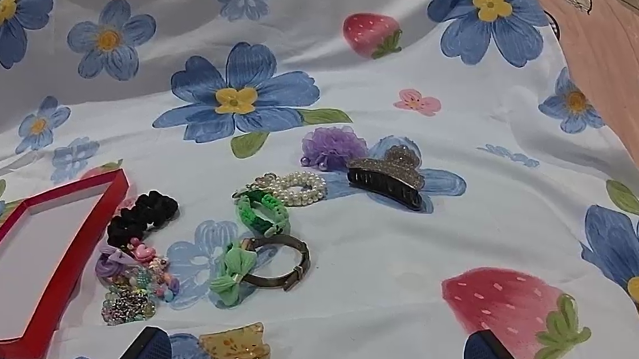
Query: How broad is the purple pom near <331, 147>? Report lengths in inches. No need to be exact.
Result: 3 inches
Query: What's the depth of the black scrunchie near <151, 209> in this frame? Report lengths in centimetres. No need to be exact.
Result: 35 centimetres
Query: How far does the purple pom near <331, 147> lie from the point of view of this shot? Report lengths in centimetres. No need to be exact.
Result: 40 centimetres
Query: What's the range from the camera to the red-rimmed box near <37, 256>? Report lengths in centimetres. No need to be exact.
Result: 33 centimetres
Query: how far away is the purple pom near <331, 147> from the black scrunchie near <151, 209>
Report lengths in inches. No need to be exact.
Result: 9 inches
